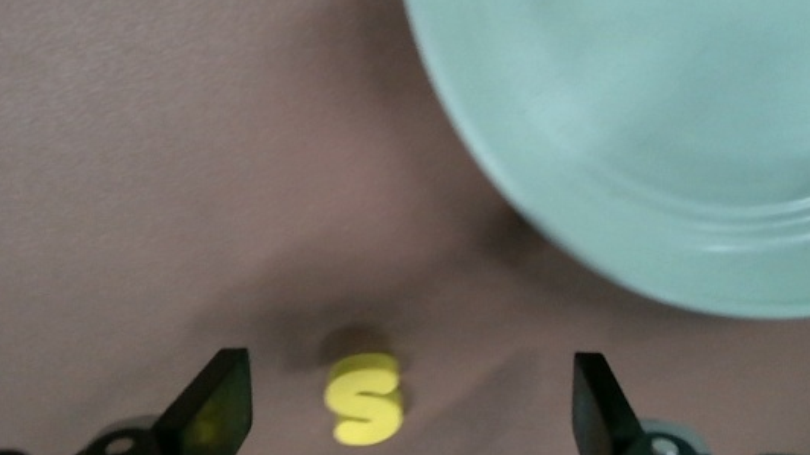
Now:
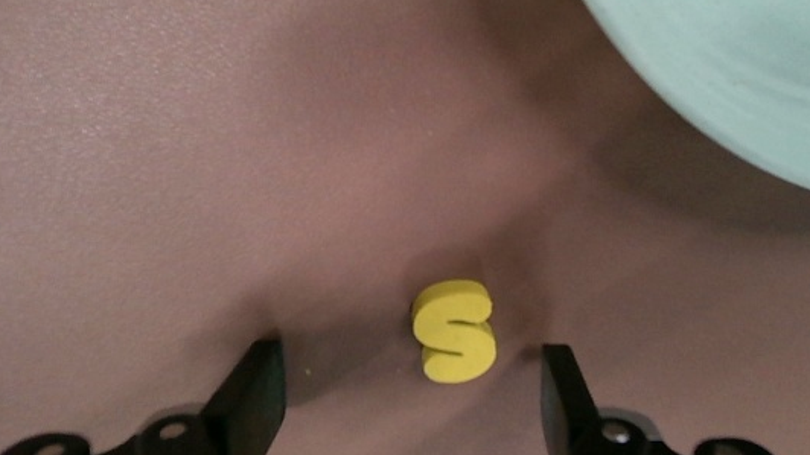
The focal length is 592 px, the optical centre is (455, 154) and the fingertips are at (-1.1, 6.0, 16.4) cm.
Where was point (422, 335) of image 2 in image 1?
[334, 403]
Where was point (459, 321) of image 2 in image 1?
[368, 392]
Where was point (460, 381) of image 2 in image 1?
[366, 444]
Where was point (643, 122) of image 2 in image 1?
[514, 226]
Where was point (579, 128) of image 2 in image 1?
[462, 210]
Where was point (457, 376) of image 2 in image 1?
[364, 440]
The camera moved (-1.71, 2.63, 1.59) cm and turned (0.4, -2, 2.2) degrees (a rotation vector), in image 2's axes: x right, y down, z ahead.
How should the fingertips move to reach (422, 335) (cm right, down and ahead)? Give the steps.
Match in image 1: (334, 403)
Lens distortion: small
Corrected for the turn = (334, 403) rotated by (-0.4, 2, -2.2) degrees = (365, 410)
Disparity in y = 410 - 335 = 75 px
Pixels from centre = 410 - 154 = 256 px
Depth = (focal length * move down - pixels from centre * move ahead) / disparity = (592 * 2.63 - 256 * 1.59) / 75 = (1556.96 - 407.04) / 75 = 1149.92 / 75 = 15.3 cm
Right of the camera = (x - centre x) * depth / focal length = (422 - 455) * 15.3 / 592 = -0.9 cm
Down from the camera = (y - centre y) * depth / focal length = (335 - 154) * 15.3 / 592 = 4.7 cm
Offset = (right, down, depth) - fingertips = (-0.9, 4.7, 15.3) - (-1.1, 6.0, 16.4) = (0.2, -1.3, -1.1) cm
Between the fingers? maybe
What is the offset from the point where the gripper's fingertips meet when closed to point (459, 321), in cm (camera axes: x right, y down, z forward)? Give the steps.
Match in image 1: (368, 392)
Lens distortion: small
Corrected for the turn = (368, 392) rotated by (-0.4, 2, -2.2) degrees = (398, 399)
Disparity in y = 399 - 321 = 78 px
Pixels from centre = 399 - 154 = 245 px
Depth = (focal length * move down - pixels from centre * move ahead) / disparity = (592 * 2.63 - 245 * 1.59) / 78 = (1556.96 - 389.55) / 78 = 1167.41 / 78 = 15.0 cm
Right of the camera = (x - centre x) * depth / focal length = (459 - 455) * 15.0 / 592 = 0.1 cm
Down from the camera = (y - centre y) * depth / focal length = (321 - 154) * 15.0 / 592 = 4.2 cm
Offset = (right, down, depth) - fingertips = (0.1, 4.2, 15.0) - (-1.1, 6.0, 16.4) = (1.2, -1.8, -1.4) cm
Between the fingers? no
